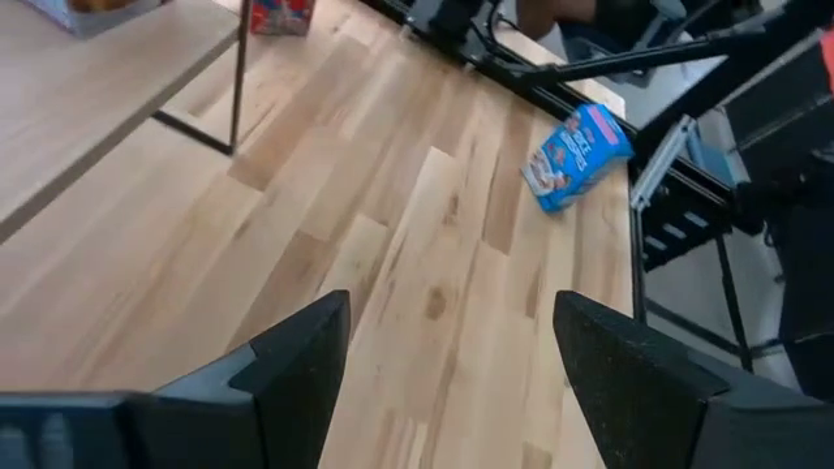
Q: How much does the wrist need to advance for the fingertips to be even with the blue cereal box at column 587, row 147? Answer in m. Reply in plain English.
A: 0.397 m.
Q: how far left-right is the blue cereal box at column 587, row 147 relative to the hand
Answer in m. Reply in plain English.
A: Approximately 0.182 m to the right.
